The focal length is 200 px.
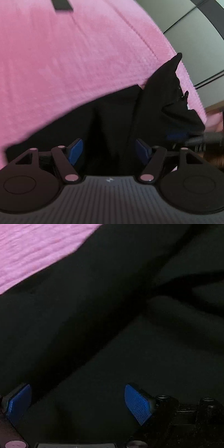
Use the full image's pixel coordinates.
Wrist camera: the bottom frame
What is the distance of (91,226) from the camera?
26.0 cm

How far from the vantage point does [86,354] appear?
210mm

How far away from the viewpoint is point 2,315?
244 mm

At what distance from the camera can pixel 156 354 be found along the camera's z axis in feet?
0.655

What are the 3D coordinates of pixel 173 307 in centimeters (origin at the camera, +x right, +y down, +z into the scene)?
(6.4, -2.8, 20.2)

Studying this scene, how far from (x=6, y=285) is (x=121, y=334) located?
0.619ft

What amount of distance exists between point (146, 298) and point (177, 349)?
0.198 ft

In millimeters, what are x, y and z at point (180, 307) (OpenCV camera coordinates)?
(70, -28, 200)

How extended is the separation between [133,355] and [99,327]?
4.4 centimetres

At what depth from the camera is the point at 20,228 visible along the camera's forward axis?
0.292 metres

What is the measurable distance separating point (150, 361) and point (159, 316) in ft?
0.150

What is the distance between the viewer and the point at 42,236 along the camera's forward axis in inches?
10.84

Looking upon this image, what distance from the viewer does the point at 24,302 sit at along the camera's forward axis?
241 millimetres

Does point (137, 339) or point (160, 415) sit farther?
point (137, 339)

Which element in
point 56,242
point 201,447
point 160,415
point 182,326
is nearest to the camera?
point 201,447

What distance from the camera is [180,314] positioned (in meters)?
0.199
